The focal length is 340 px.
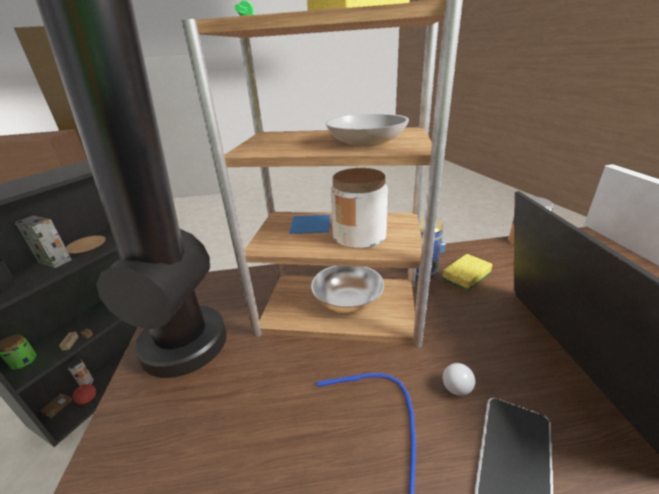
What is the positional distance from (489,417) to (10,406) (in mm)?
1726

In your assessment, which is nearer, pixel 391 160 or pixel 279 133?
pixel 391 160

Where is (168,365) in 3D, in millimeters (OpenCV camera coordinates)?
(-249, 183, 519)

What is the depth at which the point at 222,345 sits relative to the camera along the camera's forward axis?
0.582 metres

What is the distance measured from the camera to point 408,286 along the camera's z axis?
0.687 m

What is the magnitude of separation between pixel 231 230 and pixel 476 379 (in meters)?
0.430

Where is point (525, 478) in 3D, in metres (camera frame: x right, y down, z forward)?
(0.221, 0.262, 0.379)

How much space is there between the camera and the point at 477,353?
0.546 meters

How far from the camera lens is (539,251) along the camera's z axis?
1.753 feet

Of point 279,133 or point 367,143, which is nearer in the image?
point 367,143

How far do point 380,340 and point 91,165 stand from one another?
485 millimetres

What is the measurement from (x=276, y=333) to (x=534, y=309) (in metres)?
0.467

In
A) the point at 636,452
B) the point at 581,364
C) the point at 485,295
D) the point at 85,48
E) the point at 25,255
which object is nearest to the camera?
the point at 85,48

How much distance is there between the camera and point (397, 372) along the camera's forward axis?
52.3cm

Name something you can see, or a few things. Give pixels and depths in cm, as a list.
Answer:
- ball (459, 379): 46.2 cm
- jar (359, 207): 48.5 cm
- bowl (348, 288): 68.6 cm

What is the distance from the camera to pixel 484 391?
48.6 cm

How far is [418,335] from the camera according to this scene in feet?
1.803

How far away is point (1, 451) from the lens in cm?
130.2
